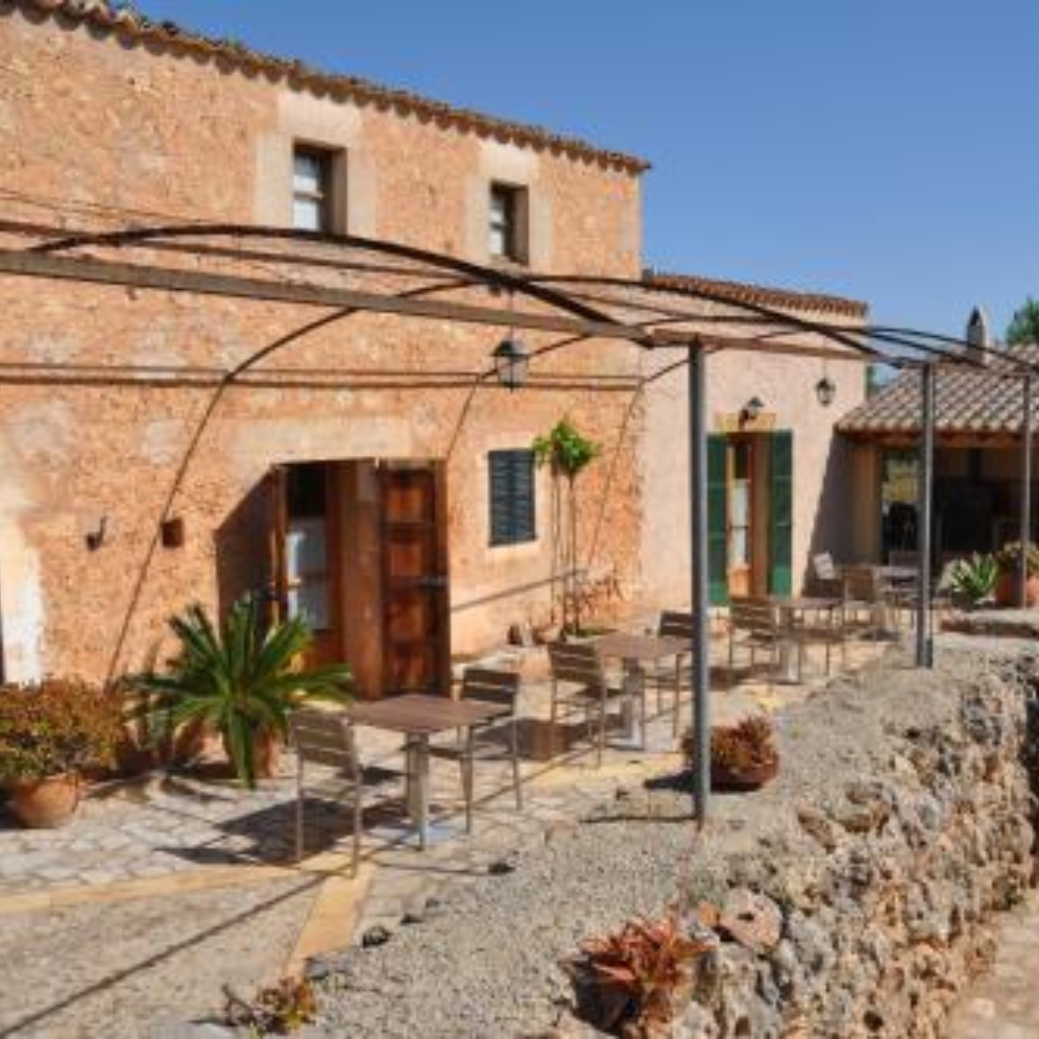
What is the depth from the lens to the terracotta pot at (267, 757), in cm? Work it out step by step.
Opposite edges: (267, 731), (266, 778)
True size across the line of sight ≈ 31.8 cm
Apparent size = √((267 - 266)² + (778 - 731)²) = 47 px
Focal length ≈ 1190 px
Distance = focal length · true size / apparent size = 1190 · 31.8 / 47 = 805.1 cm
